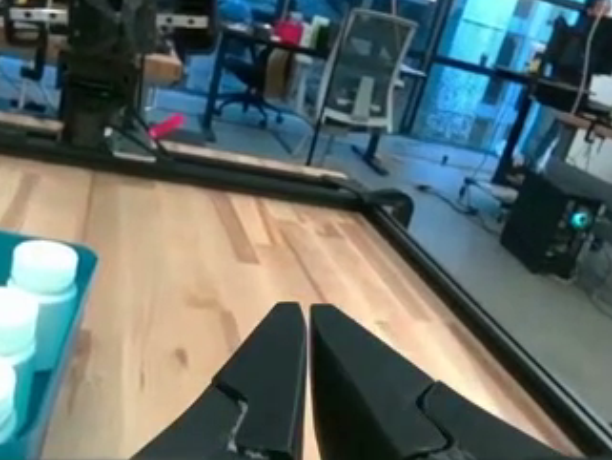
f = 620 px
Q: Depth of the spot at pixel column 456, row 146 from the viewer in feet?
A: 18.2 feet
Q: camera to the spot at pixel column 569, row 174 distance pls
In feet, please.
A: 12.3 feet
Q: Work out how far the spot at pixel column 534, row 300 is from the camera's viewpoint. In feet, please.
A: 10.4 feet
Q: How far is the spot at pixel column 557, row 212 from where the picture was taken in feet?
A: 11.6 feet
